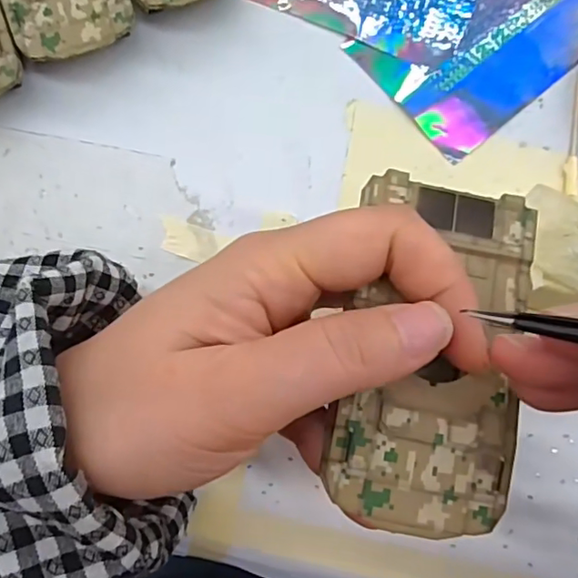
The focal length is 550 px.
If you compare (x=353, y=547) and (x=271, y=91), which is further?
(x=271, y=91)

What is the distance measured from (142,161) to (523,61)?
0.574 ft

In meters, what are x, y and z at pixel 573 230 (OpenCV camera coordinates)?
(0.103, -0.021, 0.214)

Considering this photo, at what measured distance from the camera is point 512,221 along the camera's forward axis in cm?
16.8

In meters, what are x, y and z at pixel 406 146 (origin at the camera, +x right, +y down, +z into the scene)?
(0.049, -0.062, 0.248)

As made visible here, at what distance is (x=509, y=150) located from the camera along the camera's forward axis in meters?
0.255

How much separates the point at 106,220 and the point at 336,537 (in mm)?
164

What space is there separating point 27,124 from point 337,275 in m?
0.171

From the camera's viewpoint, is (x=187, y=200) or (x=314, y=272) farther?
(x=187, y=200)

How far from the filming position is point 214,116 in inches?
9.57

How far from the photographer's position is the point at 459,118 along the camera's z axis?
253mm

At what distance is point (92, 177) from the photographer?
0.233 m

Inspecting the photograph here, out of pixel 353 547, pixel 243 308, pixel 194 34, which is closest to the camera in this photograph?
pixel 243 308

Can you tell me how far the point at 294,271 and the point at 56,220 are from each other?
13.6 centimetres

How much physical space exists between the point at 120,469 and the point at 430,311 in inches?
3.35

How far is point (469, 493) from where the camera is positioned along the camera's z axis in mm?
150

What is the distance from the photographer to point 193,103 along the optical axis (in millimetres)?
242

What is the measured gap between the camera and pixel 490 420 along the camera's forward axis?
6.03 inches

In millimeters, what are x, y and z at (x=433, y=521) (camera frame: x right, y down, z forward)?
(38, 62, 147)

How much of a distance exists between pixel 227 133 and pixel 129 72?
0.166ft

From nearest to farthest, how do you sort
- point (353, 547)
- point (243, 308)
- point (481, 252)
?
point (243, 308) → point (481, 252) → point (353, 547)

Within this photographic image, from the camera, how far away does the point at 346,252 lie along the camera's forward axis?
14.2cm

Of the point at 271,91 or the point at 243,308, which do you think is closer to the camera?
the point at 243,308
